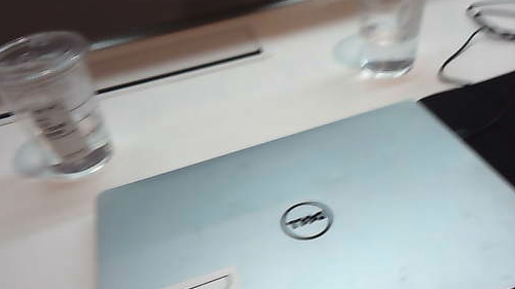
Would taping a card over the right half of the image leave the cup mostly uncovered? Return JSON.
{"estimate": "yes"}
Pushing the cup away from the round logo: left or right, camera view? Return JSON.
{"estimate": "left"}
